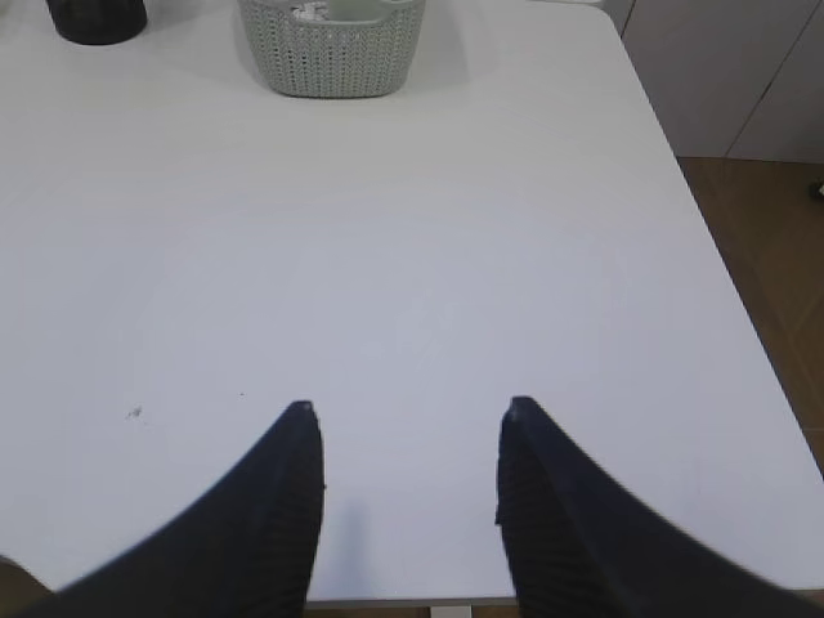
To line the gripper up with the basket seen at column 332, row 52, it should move 2.0 inches left and 1.3 inches up.
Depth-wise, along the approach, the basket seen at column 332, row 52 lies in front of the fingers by 17.0 inches.
